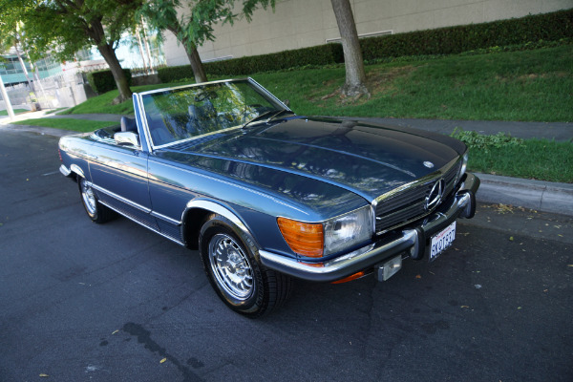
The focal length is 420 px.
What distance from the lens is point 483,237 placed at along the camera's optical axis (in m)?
3.96

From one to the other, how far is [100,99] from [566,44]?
20.7 m

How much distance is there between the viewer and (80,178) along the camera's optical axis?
18.1 ft

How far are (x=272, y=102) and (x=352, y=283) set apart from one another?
2.13 meters

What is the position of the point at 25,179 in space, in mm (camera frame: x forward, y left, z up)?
(8430, 5235, 239)

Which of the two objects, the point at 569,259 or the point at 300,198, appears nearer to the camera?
the point at 300,198

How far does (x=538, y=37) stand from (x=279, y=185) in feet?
40.6

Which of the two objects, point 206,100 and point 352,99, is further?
point 352,99

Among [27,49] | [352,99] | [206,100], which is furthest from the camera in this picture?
[27,49]

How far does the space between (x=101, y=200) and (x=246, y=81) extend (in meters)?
2.18

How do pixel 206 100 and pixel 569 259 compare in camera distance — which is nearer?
pixel 569 259

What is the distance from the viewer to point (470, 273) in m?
3.38

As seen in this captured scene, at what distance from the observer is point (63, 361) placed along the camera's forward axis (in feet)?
9.46

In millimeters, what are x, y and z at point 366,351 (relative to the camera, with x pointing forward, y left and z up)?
(2637, -500, -1009)

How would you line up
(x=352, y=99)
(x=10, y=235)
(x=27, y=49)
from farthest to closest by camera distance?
(x=27, y=49)
(x=352, y=99)
(x=10, y=235)

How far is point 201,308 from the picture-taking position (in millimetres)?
3332

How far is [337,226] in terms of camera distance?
8.11 feet

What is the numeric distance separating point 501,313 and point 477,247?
101cm

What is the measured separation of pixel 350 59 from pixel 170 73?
54.6 ft

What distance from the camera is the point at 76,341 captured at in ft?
10.1

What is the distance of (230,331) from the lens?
301 centimetres

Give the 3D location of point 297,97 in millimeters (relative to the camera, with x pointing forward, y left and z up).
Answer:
(12125, -317, 2684)

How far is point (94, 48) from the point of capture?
20.0 meters
